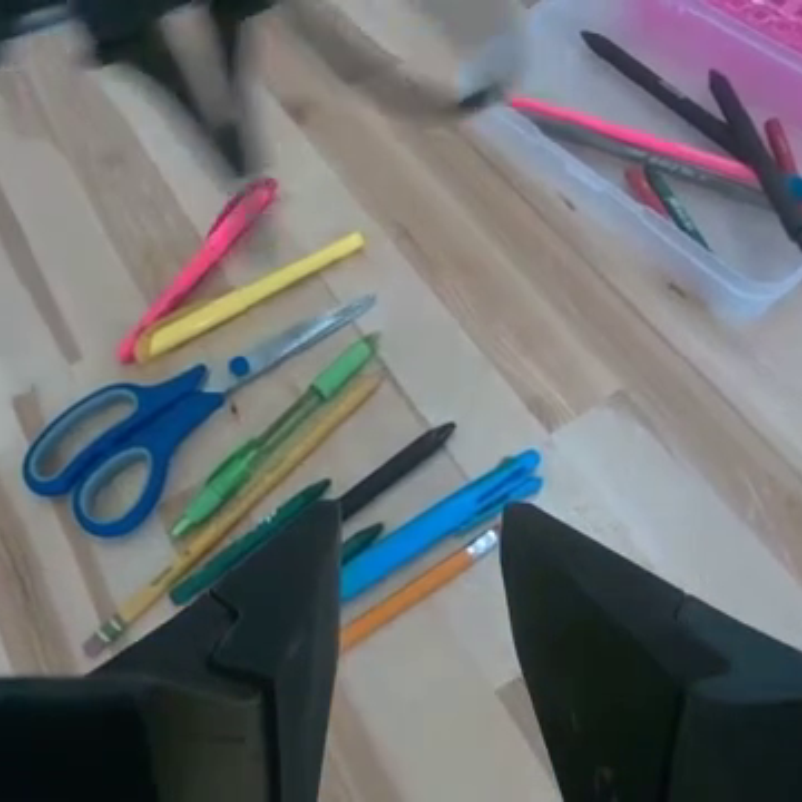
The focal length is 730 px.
Which way does the dark pen at (749, 152) slide in the picture if it's pulled toward the green pen at (241, 466), right or left?
left
Is it wrong to say that the green pen at (241, 466) sits left of the orange pencil at (448, 569) from the camera's point of view?
no
Picture this frame reflected across its horizontal center line. On which side of the orange pencil at (448, 569), right or left, does the pink pen at (246, 208) land?
left
To drag a cursor across this photo from the dark pen at (749, 152) to the pink pen at (246, 208), which way would you move the mouse, left or right?
left
